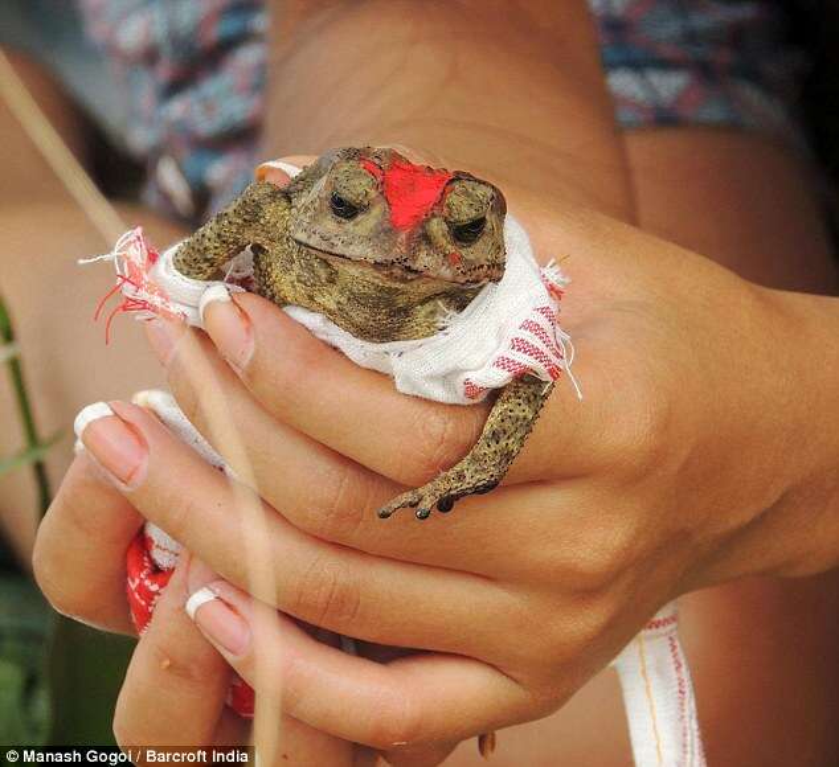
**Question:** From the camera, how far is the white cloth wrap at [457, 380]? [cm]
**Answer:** ~24.9 centimeters

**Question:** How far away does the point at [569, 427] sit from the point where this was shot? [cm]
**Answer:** ~25.8 centimeters

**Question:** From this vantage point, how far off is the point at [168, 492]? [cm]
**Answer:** ~27.1 centimeters

